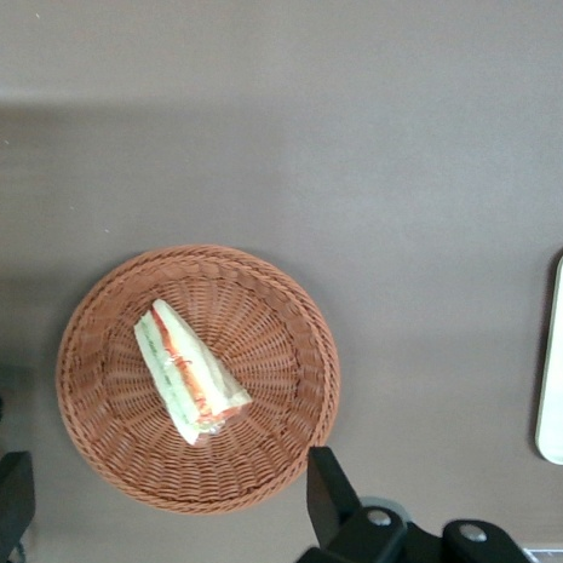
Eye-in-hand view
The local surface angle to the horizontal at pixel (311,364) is 57°.
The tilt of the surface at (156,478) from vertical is 34°.
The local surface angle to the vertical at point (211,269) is 28°.
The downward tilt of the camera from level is 81°.
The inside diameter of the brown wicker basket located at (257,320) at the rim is 27.3 cm.
